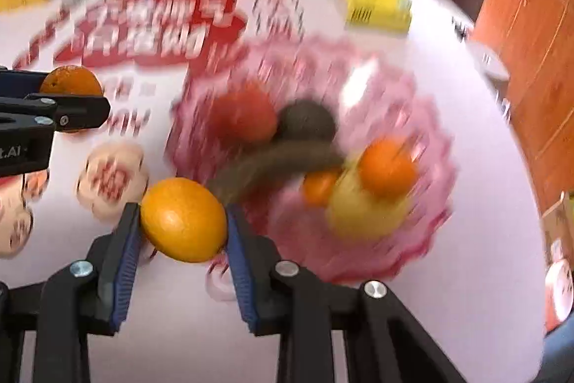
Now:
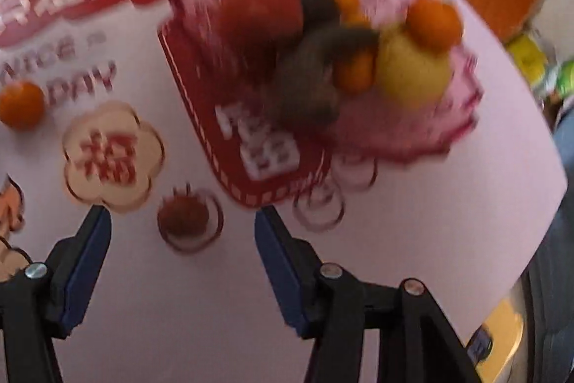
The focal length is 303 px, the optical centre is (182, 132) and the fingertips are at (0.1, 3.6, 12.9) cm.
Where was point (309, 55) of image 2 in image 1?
[252, 166]
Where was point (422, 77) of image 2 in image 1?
[360, 215]
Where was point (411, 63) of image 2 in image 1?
[350, 199]
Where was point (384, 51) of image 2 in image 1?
[340, 179]
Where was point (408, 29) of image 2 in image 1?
[362, 168]
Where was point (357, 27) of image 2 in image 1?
[335, 149]
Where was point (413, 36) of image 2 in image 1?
[362, 175]
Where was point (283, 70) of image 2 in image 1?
[226, 168]
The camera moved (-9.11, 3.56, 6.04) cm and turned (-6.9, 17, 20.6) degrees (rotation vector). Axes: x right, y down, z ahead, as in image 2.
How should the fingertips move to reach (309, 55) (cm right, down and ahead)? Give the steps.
Same point in image 1: (252, 166)
Lens distortion: noticeable, but triangulation still works here
Corrected for the turn = (252, 166) rotated by (6.9, -17, -20.6) degrees = (163, 119)
Parallax in x = 163 - 309 = -146 px
Pixels from centre = 163 - 182 = -19 px
Depth = (focal length × move right - pixels from centre × move ahead) / parallax = (303 × (-9.11) - (-19) × 6.04) / (-146) = (-2760.33 - (-114.76)) / (-146) = -2645.57 / (-146) = 18.1 cm
Right of the camera ≈ 8.3 cm
Down from the camera ≈ -5.0 cm
Offset = (right, down, depth) - fingertips = (8.3, -5.0, 18.1) - (0.1, 3.6, 12.9) = (8.2, -8.6, 5.2) cm
Between the fingers? no
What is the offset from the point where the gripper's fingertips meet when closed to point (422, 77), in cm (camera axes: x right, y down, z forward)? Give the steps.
Same point in image 1: (360, 215)
Lens distortion: too large to triangulate
Depth by eye ≈ 15.6 cm
Right of the camera ≈ 16.4 cm
Down from the camera ≈ -3.7 cm
Offset = (right, down, depth) - fingertips = (16.4, -3.7, 15.6) - (0.1, 3.6, 12.9) = (16.3, -7.3, 2.7) cm
Between the fingers? no
